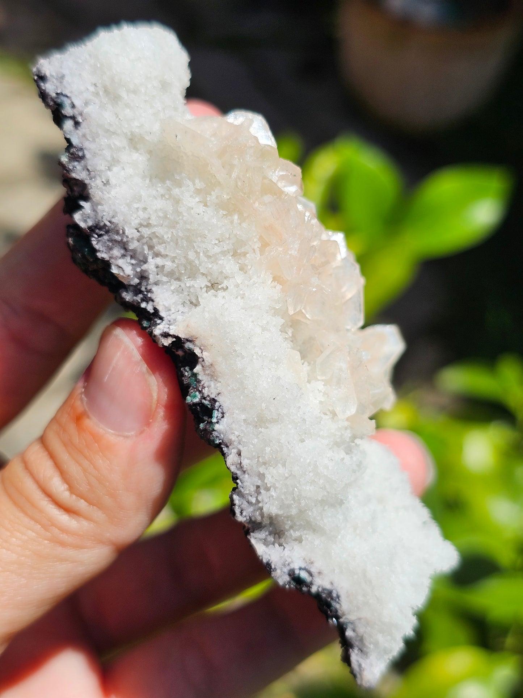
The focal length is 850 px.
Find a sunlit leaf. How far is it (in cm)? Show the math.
Position in the image: (455, 209)
Edge pixels: (405, 242), (508, 174)
Size in pixels = sqrt((508 - 405)^2 + (242 - 174)^2) = 123 px
True size ≈ 4.2 cm
Distance from the camera = focal length * true size / size in pixels = 850 * 4.2 / 123 = 29.0 cm
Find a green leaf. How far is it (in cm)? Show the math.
Position in the image: (353, 188)
Edge pixels: (329, 143), (378, 238)
Size in pixels = sqrt((378 - 329)^2 + (238 - 143)^2) = 107 px
True size ≈ 3.7 cm
Distance from the camera = focal length * true size / size in pixels = 850 * 3.7 / 107 = 29.4 cm
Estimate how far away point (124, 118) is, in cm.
17.7
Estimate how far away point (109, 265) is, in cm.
17.6
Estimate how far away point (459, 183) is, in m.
0.290
